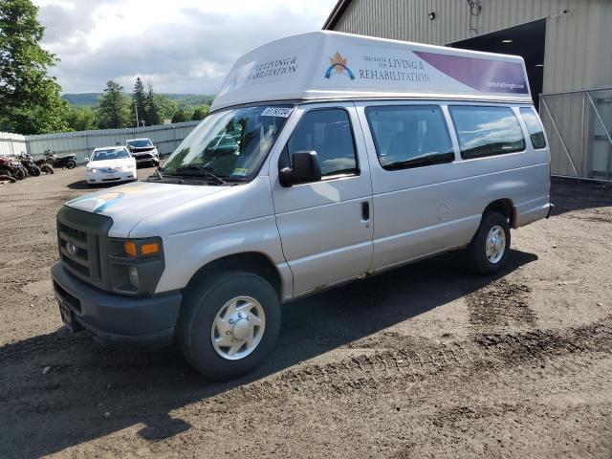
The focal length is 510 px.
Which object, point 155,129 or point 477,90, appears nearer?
point 477,90

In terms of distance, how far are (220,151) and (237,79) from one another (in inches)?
46.7

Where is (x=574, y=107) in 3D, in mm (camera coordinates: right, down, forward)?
(7310, -3323, 13922)

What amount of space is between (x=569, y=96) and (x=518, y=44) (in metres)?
6.14

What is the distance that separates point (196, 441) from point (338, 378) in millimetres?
1174

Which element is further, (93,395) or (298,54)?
(298,54)

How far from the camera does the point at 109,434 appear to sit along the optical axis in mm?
3311

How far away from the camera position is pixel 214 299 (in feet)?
12.0

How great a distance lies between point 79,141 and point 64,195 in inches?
939

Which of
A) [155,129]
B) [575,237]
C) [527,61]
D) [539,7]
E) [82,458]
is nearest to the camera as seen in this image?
[82,458]

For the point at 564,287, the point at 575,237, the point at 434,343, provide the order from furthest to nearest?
the point at 575,237 > the point at 564,287 > the point at 434,343

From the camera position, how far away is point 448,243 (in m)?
5.55

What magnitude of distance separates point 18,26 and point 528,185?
4411 centimetres

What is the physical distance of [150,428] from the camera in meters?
3.36

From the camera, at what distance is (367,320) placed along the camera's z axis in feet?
16.3

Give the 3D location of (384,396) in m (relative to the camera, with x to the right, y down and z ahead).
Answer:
(0.56, 1.18, 3.62)

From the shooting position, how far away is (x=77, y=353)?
4520mm

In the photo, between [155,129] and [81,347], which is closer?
[81,347]

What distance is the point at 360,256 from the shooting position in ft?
15.1

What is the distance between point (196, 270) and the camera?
3586 mm

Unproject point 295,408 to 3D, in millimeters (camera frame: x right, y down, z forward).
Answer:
(-69, 1235, 3518)

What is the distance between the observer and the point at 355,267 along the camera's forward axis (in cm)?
463

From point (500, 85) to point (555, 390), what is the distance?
415 cm
